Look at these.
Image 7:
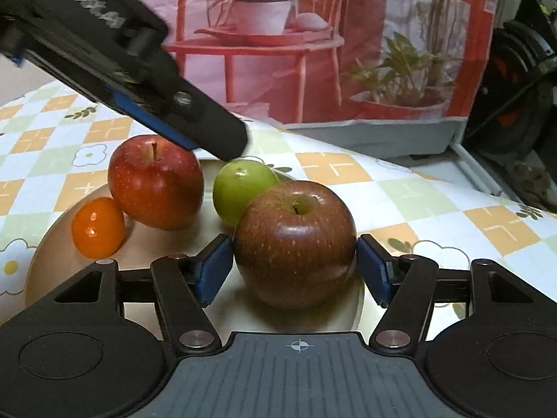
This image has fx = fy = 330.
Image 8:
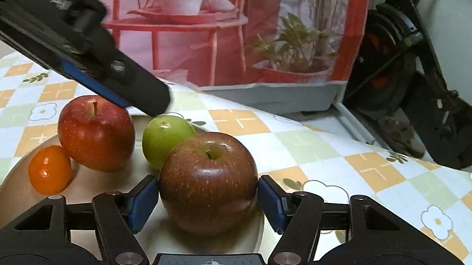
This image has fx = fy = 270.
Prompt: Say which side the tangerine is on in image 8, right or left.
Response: left

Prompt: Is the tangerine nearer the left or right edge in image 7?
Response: left

